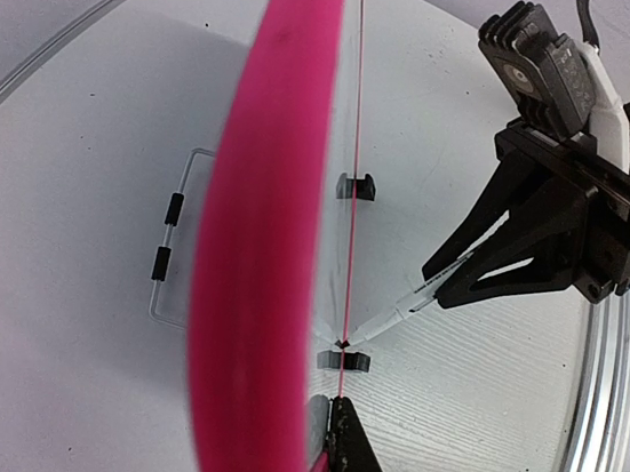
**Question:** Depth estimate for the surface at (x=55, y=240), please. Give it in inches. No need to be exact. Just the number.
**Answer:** 11

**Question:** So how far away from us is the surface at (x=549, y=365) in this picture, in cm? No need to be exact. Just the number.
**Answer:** 33

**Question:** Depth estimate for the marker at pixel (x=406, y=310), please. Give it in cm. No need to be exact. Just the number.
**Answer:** 18

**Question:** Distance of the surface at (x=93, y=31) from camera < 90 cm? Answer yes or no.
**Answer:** yes

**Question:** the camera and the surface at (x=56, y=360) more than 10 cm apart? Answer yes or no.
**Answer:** yes

